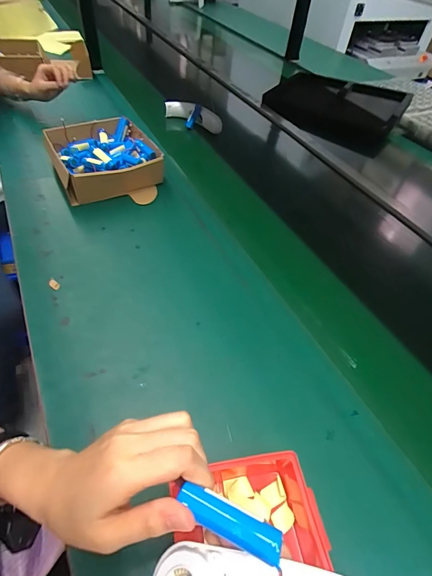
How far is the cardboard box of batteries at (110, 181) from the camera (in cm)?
80.0
